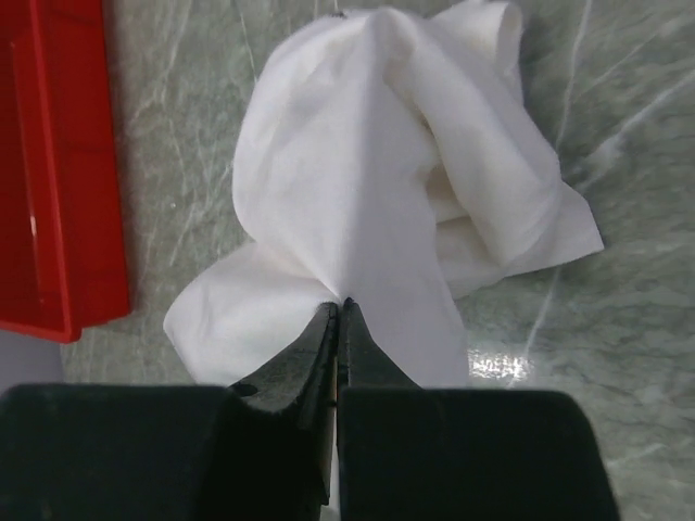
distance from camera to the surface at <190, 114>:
43.3 centimetres
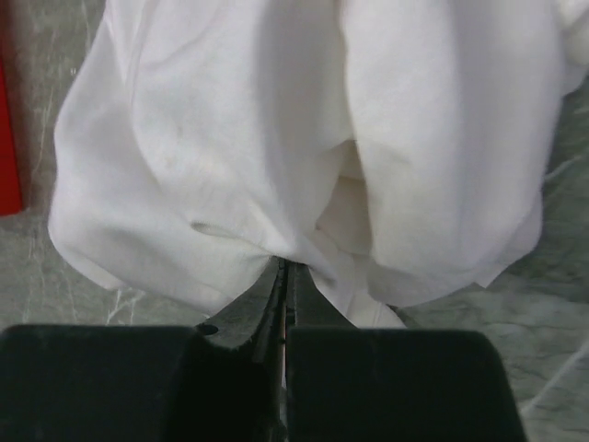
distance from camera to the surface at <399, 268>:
13.6 centimetres
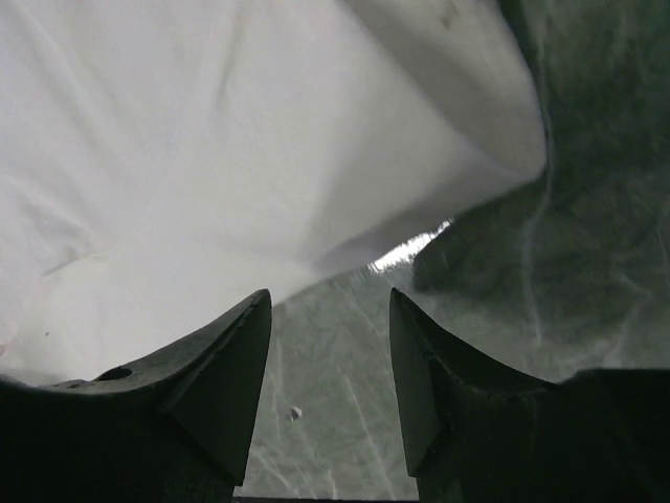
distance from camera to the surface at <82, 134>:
21.0 centimetres
